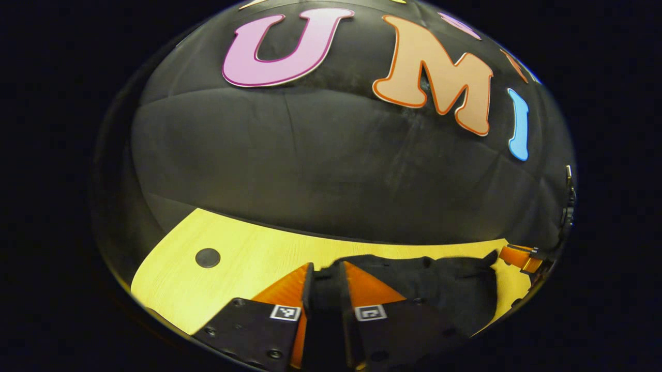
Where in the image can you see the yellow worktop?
(243, 258)

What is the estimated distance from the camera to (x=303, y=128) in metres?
0.270

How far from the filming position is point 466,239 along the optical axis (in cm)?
43.2

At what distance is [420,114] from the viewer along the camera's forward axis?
0.249 m

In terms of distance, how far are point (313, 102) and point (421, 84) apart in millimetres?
212

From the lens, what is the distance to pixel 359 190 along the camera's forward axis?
329 mm

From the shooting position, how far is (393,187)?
0.324m

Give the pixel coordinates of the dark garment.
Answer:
[439,289]

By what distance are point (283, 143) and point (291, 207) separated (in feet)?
0.505

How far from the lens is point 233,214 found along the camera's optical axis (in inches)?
13.91

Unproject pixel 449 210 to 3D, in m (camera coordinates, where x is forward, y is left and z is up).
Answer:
(0.349, -0.314, -0.066)

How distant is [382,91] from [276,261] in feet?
1.270

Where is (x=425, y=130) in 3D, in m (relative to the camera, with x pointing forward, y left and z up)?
(0.263, -0.186, 0.129)

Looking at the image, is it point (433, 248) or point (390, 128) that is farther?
point (433, 248)

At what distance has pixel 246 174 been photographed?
307 millimetres

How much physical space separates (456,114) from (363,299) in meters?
0.389

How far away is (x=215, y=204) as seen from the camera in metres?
0.339

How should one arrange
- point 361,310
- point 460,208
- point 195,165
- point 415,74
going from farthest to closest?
point 460,208 > point 195,165 > point 415,74 > point 361,310

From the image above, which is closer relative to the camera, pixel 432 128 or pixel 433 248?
pixel 432 128
